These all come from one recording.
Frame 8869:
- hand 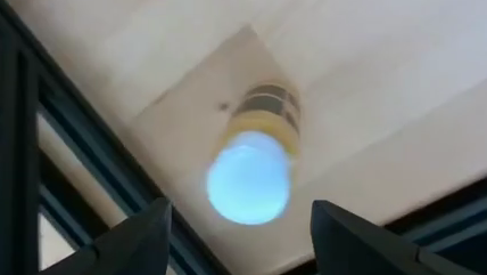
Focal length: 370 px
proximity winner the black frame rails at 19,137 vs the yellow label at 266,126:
the yellow label
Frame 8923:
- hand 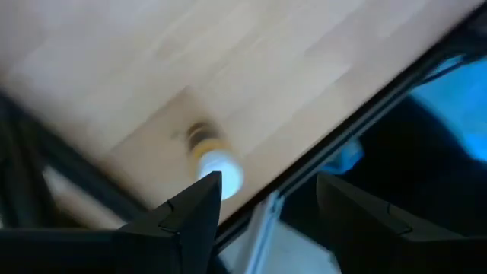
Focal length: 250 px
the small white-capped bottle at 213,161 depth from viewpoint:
15.8 cm
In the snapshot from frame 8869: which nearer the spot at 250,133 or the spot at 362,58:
the spot at 250,133
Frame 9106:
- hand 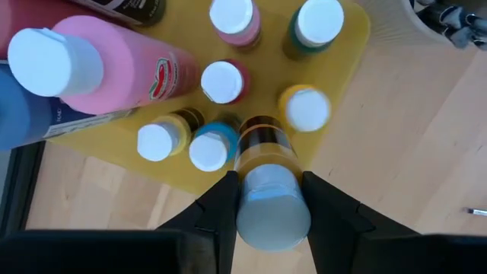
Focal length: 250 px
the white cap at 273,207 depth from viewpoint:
8.7 cm
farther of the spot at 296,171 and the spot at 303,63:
the spot at 303,63
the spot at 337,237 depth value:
6.9 cm
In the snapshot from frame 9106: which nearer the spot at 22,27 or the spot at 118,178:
the spot at 22,27
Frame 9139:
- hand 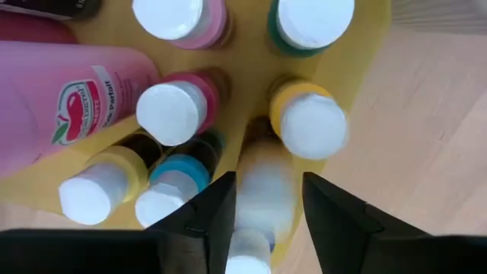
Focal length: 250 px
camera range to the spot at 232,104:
20.1 cm
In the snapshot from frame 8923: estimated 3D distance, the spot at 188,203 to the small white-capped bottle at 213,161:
8.5 cm
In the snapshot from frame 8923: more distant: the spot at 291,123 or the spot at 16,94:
the spot at 291,123
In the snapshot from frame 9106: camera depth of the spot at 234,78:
15.8 cm
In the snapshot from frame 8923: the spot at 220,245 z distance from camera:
28.9 cm
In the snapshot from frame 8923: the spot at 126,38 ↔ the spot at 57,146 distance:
10.5 cm
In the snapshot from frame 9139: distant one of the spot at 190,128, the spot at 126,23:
the spot at 126,23
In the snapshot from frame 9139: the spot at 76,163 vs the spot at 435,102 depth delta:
3.4 cm
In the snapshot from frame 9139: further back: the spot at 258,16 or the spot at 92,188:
the spot at 258,16
